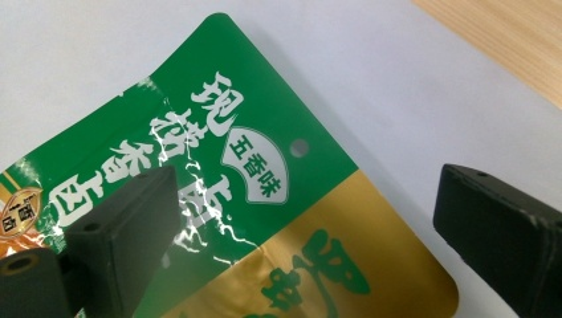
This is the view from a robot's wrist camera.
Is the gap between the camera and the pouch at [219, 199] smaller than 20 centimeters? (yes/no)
yes
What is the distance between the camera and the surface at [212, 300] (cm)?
11.3 centimeters
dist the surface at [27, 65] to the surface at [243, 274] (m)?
0.185 meters
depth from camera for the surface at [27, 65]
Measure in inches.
6.9 inches
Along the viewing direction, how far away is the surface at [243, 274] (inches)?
4.5 inches
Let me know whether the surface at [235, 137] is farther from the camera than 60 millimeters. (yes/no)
yes
